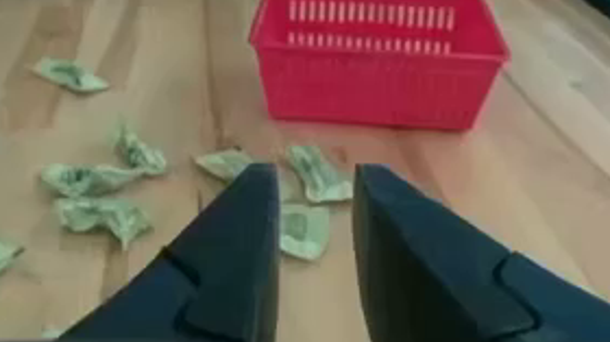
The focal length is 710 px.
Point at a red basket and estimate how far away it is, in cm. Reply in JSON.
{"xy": [382, 55], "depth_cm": 40.5}
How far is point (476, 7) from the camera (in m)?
0.48
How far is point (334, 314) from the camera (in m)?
0.30
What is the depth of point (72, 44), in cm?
54.4
